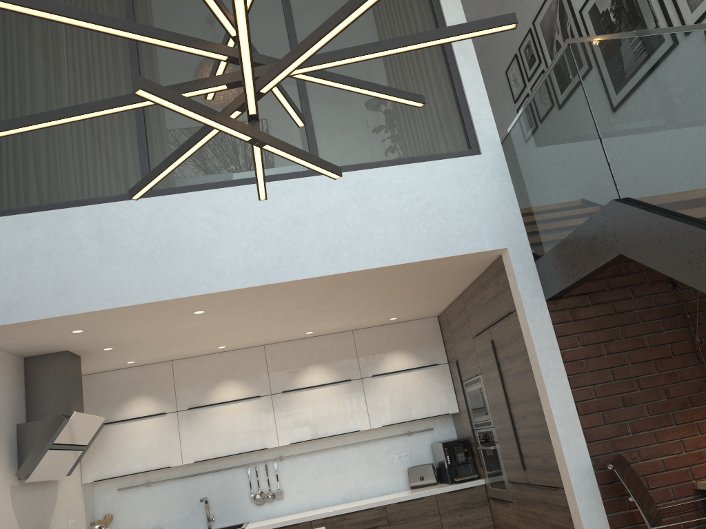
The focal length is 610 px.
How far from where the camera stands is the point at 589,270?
11.2 ft

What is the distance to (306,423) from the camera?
5.64m

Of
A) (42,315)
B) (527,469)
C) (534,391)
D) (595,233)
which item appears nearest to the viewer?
(595,233)

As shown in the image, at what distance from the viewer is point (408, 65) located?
177 inches

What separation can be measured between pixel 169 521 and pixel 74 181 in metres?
3.30

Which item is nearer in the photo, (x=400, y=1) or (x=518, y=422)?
(x=518, y=422)

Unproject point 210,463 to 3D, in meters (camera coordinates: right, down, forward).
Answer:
(-1.34, 1.87, 5.76)

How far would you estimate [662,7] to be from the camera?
4.21m

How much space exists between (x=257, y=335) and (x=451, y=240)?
209cm

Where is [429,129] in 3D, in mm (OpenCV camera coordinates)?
(548, -966, 4361)

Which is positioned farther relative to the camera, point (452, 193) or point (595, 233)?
point (452, 193)

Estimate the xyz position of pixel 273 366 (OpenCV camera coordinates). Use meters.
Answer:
(-0.75, 0.96, 5.77)

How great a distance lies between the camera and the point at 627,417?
3.82 metres

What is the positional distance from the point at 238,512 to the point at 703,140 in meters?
4.91

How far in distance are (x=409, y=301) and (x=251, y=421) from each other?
73.2 inches

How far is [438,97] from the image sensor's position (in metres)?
4.45

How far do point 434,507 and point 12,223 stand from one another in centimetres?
396

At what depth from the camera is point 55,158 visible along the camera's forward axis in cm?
404

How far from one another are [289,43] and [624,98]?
248 cm

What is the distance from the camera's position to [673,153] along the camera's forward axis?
2656 millimetres

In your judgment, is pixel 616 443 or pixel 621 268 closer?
pixel 616 443

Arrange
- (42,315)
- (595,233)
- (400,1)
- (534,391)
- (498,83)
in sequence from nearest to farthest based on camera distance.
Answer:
1. (595,233)
2. (42,315)
3. (534,391)
4. (400,1)
5. (498,83)

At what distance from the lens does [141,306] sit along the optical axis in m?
3.82
